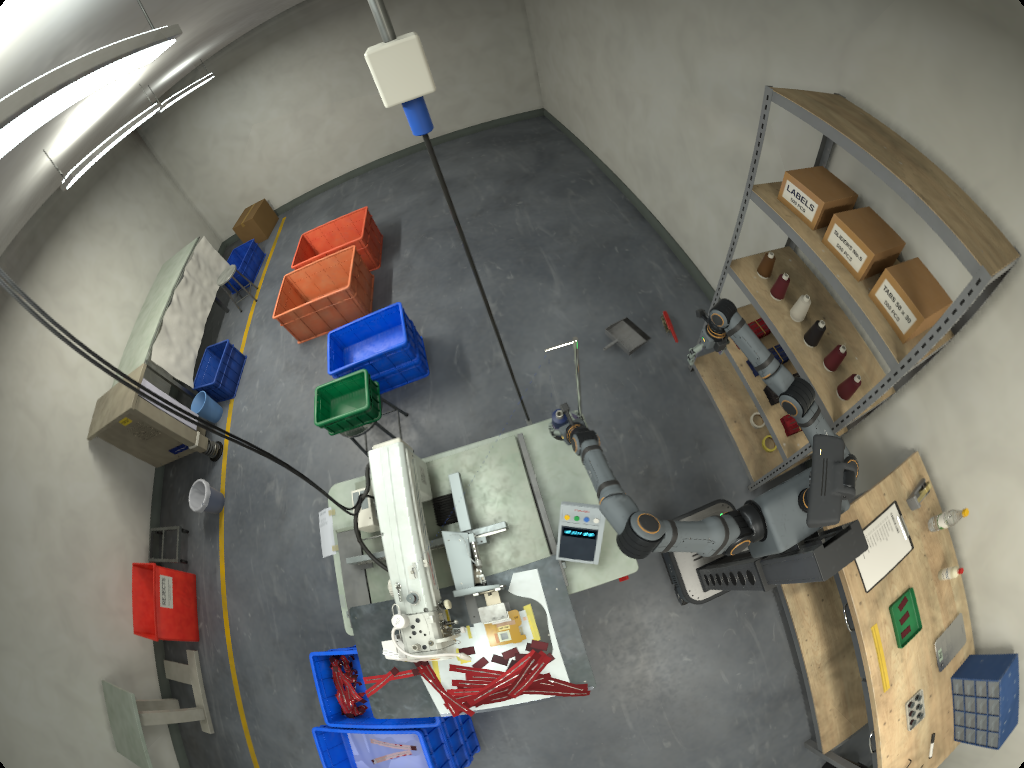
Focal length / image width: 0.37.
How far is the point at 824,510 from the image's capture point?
59.5cm

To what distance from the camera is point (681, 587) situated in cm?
151.8

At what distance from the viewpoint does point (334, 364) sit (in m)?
2.434

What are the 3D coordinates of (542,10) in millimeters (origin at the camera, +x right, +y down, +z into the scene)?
(337, -4127, 2793)

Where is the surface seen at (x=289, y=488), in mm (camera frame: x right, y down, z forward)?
(-1637, 769, 2424)

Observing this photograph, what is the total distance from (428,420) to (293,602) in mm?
1612

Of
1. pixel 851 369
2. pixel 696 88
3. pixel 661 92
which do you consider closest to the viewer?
pixel 851 369

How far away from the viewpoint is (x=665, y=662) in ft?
5.004

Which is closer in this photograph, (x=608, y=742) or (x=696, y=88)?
(x=608, y=742)

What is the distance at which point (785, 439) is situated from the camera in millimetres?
1479

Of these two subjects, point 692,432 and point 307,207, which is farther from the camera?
point 307,207

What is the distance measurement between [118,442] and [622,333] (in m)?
4.455

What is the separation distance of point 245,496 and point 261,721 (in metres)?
1.798

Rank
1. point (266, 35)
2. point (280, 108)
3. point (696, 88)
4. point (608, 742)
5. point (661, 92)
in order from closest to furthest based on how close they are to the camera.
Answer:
point (608, 742)
point (696, 88)
point (661, 92)
point (266, 35)
point (280, 108)

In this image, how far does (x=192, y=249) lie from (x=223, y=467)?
2.531 m

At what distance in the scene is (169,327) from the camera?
102.80 inches

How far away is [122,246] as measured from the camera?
254.8 cm

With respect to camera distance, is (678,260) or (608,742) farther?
(678,260)

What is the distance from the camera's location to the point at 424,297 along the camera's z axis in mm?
3058

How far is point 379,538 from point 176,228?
17.718ft

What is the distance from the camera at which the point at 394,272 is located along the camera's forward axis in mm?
3305

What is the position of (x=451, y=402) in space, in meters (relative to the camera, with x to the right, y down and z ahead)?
(-0.402, 0.123, 2.524)

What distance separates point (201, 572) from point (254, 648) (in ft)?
2.881
